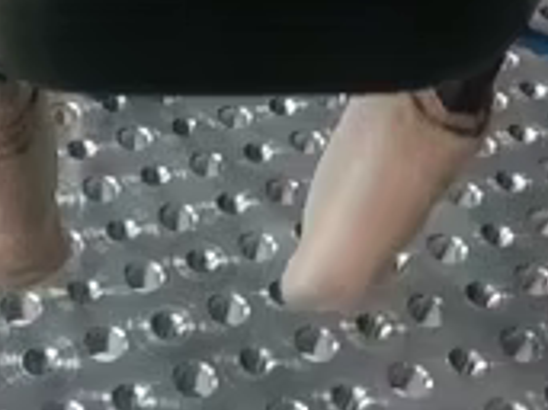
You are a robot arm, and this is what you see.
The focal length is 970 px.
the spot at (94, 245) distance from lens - 22 cm.
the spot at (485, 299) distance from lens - 23 cm.
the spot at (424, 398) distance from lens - 21 cm.
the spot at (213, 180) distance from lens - 24 cm.
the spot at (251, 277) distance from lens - 22 cm.
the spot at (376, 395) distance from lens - 21 cm.
